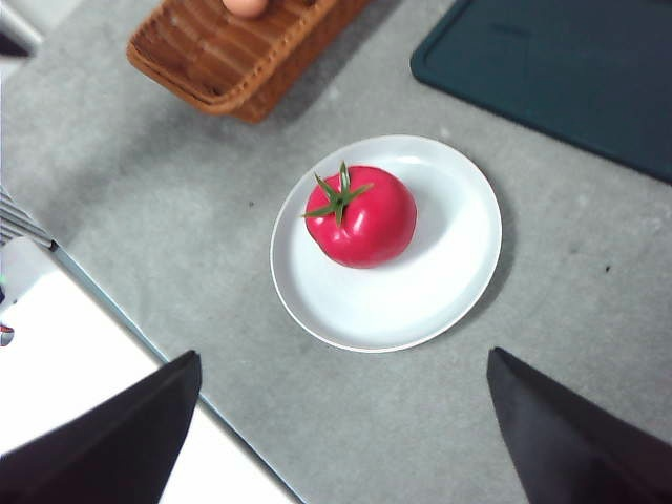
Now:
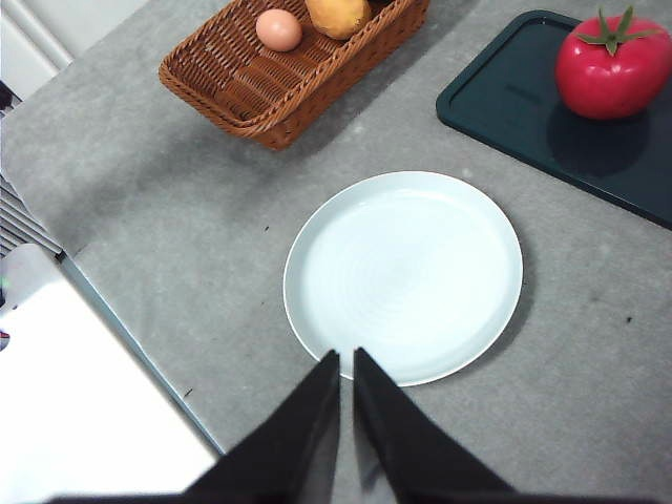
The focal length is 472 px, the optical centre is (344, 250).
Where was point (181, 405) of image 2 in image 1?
hidden
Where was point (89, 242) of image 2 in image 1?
[79, 231]
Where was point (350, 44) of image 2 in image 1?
[317, 7]
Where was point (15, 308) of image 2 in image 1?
[15, 302]
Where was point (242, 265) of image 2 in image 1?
[230, 243]
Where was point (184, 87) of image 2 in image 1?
[153, 66]
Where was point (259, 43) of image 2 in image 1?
[227, 12]
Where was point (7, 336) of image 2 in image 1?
[11, 330]
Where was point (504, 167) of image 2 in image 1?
[481, 124]
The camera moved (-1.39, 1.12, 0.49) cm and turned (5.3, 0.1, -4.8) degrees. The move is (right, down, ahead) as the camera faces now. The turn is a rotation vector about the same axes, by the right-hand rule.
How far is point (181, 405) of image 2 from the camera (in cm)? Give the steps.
Same point in image 1: hidden, so can't triangulate
Depth ≈ 39.0 cm
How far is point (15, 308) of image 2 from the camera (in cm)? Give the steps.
Same point in image 1: (15, 302)
Lens distortion: small
Without the rotation = (15, 302) rotated by (-5.3, -0.1, 4.8) degrees = (5, 318)
Shift in x = 5 − 15 = -10 px
Pixels from centre = 5 − 344 = -339 px
Depth = (focal length × move right − pixels from centre × move ahead) / shift = (472 × (-1.39) − (-339) × 0.49) / (-10) = (-656.08 − (-166.11)) / (-10) = -489.97 / (-10) = 49.0 cm
